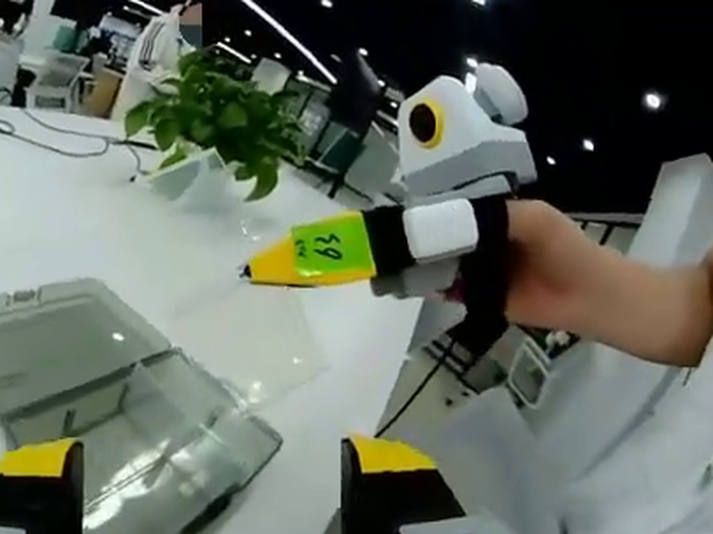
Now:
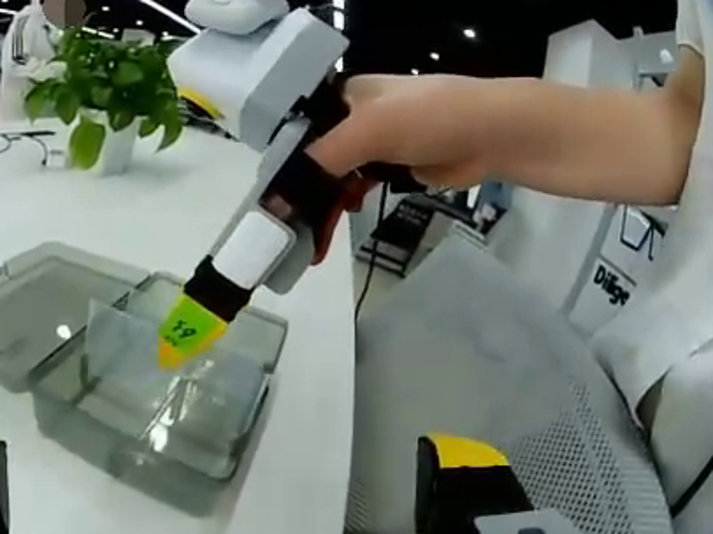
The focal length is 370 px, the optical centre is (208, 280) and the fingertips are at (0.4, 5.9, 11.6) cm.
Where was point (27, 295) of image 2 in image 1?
[48, 326]
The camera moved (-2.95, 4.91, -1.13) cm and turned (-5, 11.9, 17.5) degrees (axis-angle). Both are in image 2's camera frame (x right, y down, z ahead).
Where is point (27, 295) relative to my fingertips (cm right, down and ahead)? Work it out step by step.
Same point in image 1: (48, 326)
Lens distortion: too large to triangulate
Depth by eye ≈ 26.2 cm
Right of the camera ≈ -14.0 cm
Down from the camera ≈ 1.2 cm
Offset = (right, down, depth) - fingertips = (-14.0, 1.2, 26.2) - (0.4, 5.9, 11.6) = (-14.4, -4.7, 14.6) cm
If I closed now, would that point be between the fingertips? no
